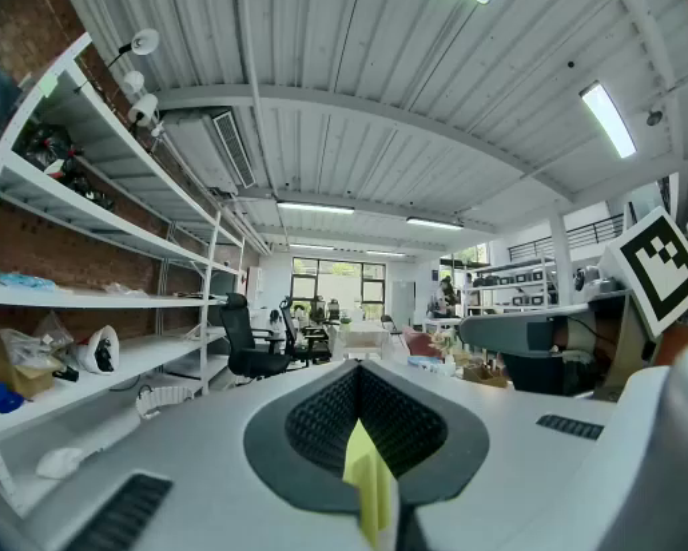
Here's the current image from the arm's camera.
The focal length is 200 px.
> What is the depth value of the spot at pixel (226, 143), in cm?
It's roughly 170.1 centimetres from the lens.
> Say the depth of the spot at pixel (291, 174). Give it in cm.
Depth: 281.4 centimetres.
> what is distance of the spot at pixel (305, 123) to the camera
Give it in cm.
About 184.3 centimetres.
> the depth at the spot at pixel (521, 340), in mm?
111 millimetres from the camera.
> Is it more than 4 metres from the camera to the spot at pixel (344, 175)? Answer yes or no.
no
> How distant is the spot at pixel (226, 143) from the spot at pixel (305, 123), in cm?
Approximately 86.2 centimetres.
